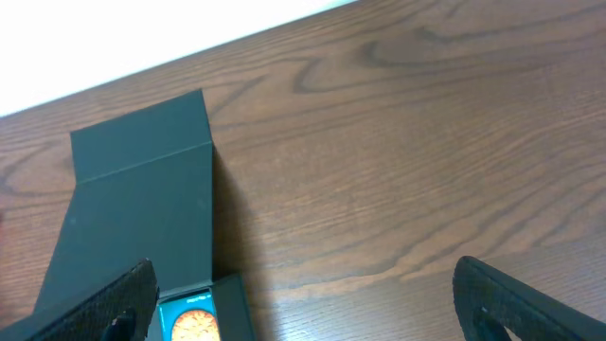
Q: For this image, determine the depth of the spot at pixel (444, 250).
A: About 34.1 cm
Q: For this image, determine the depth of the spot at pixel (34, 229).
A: About 41.9 cm
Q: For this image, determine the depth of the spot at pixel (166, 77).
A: About 43.0 cm
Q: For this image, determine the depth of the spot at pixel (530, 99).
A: About 35.4 cm
